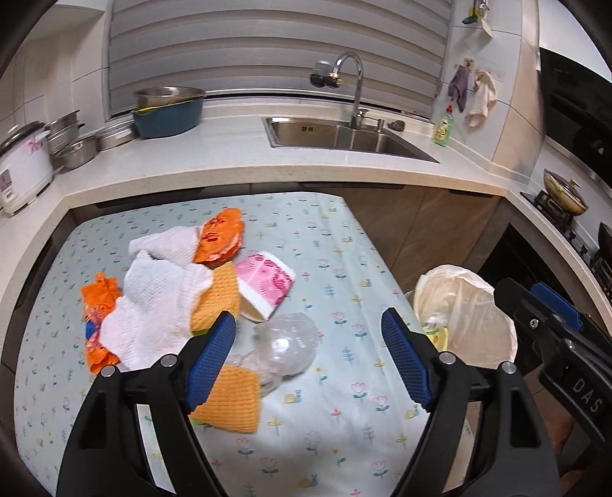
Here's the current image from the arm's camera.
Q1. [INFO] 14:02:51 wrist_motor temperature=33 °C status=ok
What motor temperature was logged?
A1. The logged wrist motor temperature was 33 °C.

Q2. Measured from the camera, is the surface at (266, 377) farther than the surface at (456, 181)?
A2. No.

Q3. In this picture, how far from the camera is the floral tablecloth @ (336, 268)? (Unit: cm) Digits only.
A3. 35.6

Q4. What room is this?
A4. It is a kitchen with a curved counter along the walls.

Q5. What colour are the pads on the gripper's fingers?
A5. Blue

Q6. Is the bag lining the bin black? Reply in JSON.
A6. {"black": false, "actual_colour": "white"}

